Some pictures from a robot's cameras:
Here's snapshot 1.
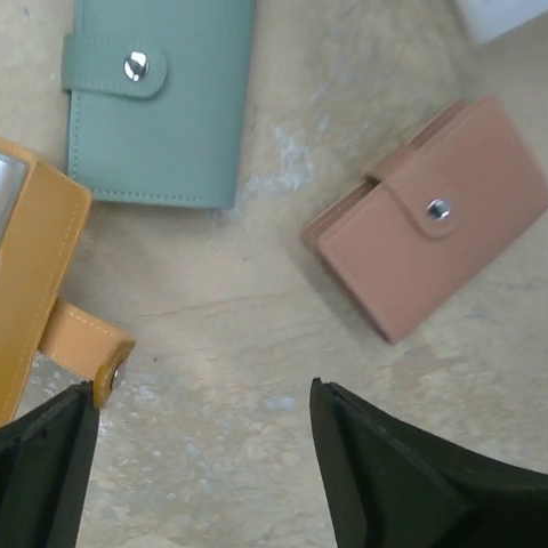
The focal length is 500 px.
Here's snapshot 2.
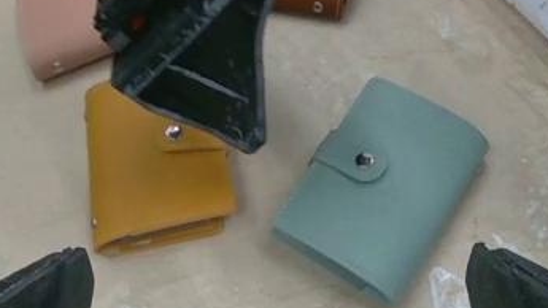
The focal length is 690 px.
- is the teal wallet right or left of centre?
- Right
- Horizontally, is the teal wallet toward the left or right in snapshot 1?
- Left
